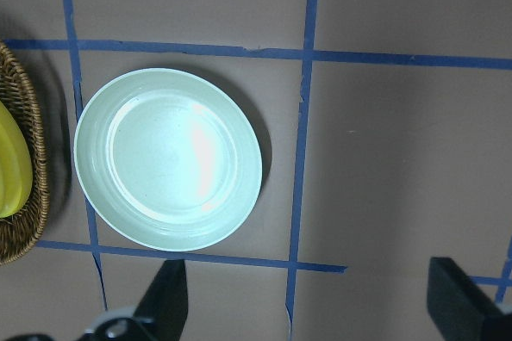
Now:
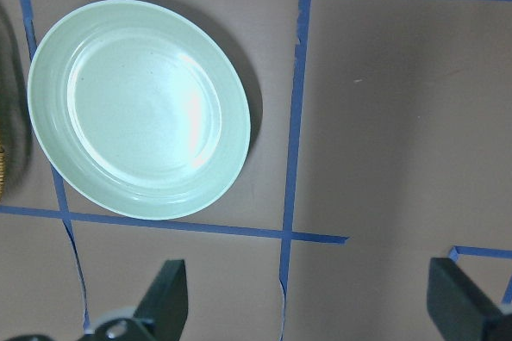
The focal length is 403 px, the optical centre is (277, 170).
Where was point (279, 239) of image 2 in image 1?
[286, 269]
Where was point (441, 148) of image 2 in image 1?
[425, 187]
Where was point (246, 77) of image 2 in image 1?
[258, 128]
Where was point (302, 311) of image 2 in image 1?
[306, 336]
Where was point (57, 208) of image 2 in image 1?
[88, 242]
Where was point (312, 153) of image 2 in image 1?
[314, 192]
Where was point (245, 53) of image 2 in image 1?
[257, 109]
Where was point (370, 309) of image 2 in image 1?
[368, 334]
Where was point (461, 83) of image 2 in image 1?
[438, 132]
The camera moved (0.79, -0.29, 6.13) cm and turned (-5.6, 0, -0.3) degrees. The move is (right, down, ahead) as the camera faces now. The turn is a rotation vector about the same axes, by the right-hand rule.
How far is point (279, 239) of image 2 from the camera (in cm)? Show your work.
Same point in image 1: (286, 269)
Lens distortion: small
Corrected for the turn = (286, 269) rotated by (5.6, 0, 0.3) degrees = (285, 228)
Shift in y = 228 − 239 = -11 px
Pixels from centre = 228 − 170 = 58 px
Depth = (focal length × move down − pixels from centre × move ahead) ÷ shift = (403 × (-0.29) − 58 × 6.13) ÷ (-11) = (-116.87 − 355.54) ÷ (-11) = -472.41 ÷ (-11) = 42.9 cm
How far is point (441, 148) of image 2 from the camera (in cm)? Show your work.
Same point in image 1: (425, 187)
Lens distortion: small
Corrected for the turn = (425, 187) rotated by (5.6, 0, 0.3) degrees = (425, 148)
Shift in x = 425 − 441 = -16 px
Pixels from centre = 425 − 277 = 148 px
Depth = (focal length × move right − pixels from centre × move ahead) ÷ shift = (403 × 0.79 − 148 × 6.13) ÷ (-16) = (318.37 − 907.24) ÷ (-16) = -588.87 ÷ (-16) = 36.8 cm
